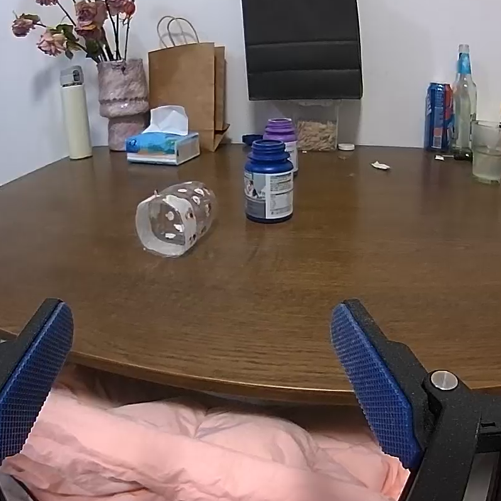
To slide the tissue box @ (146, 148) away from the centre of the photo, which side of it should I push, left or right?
right
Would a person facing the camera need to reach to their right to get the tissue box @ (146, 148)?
yes
